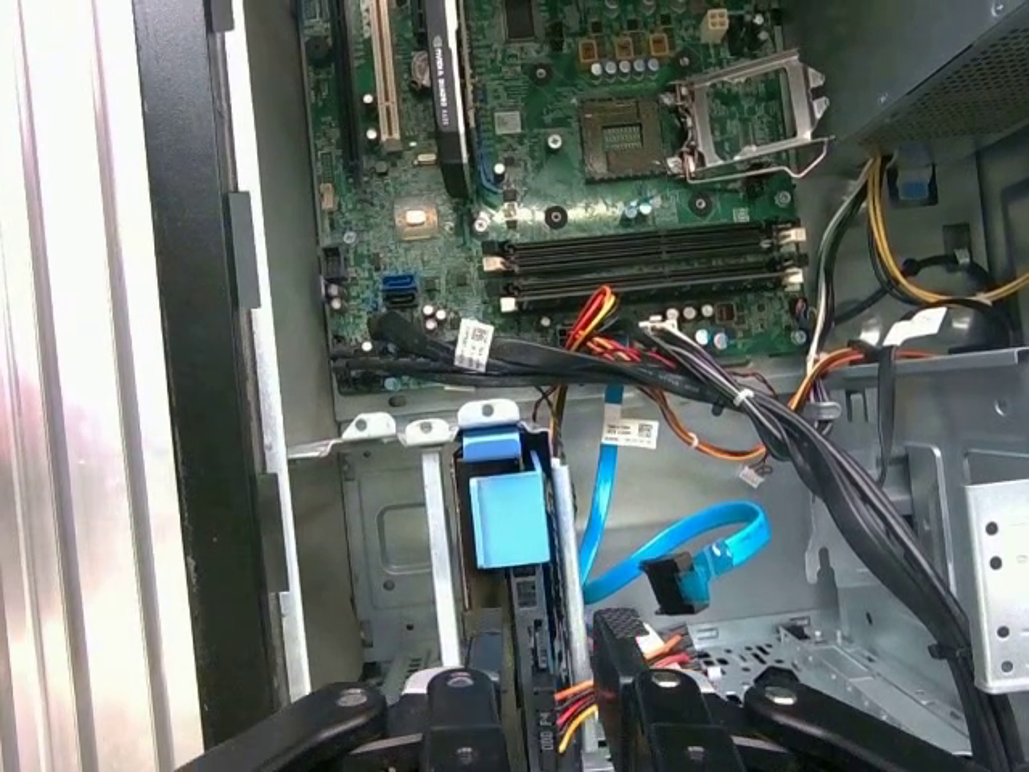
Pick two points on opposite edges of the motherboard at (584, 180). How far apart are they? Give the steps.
True size ≈ 24.4 cm
Endpoints: (315, 180), (791, 180)
Size in pixels = 791 - 315 = 476 px
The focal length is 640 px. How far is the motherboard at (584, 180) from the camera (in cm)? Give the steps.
Distance from the camera = focal length · true size / size in pixels = 640 · 24.4 / 476 = 32.8 cm
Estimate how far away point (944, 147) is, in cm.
31.4
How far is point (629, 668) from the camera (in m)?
0.124
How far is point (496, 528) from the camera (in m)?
0.183
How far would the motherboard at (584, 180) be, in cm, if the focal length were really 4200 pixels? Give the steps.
Distance from the camera = focal length · true size / size in pixels = 4200 · 24.4 / 476 = 215.3 cm
